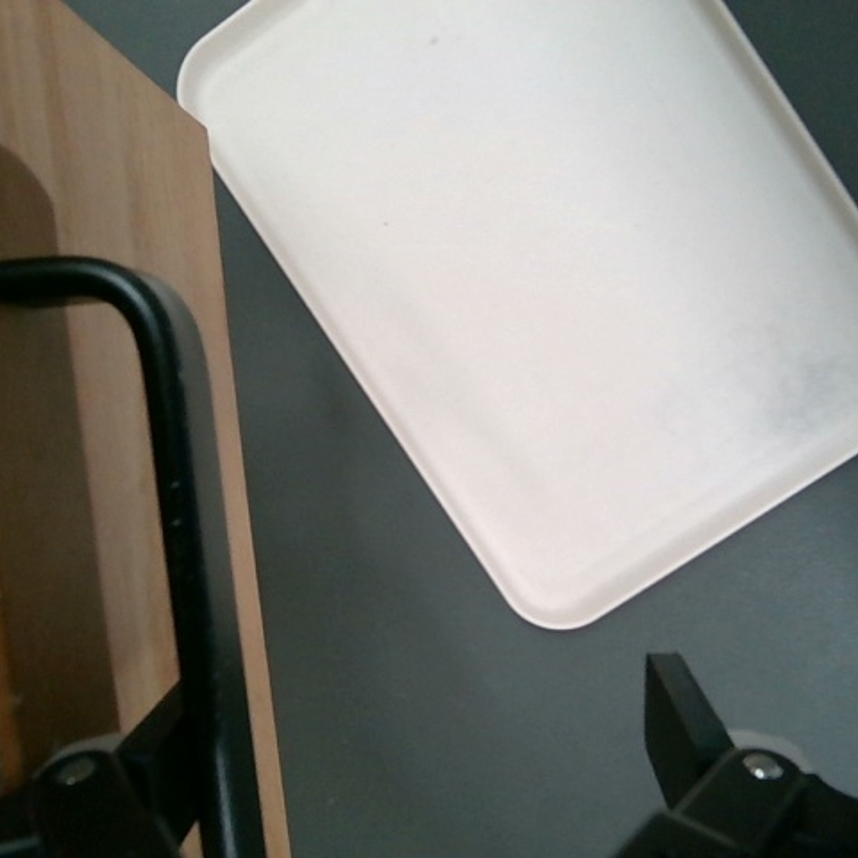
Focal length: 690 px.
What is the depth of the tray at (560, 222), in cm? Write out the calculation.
True size ≈ 26.8 cm
Opposite edges: (349, 362), (774, 84)
Size in the image = √((774 − 349)² + (362 − 84)²) = 508 px
Distance = focal length × true size / size in the image = 690 × 26.8 / 508 = 36.4 cm
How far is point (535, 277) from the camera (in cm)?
37.5
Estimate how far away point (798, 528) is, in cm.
37.8
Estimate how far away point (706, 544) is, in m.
0.38
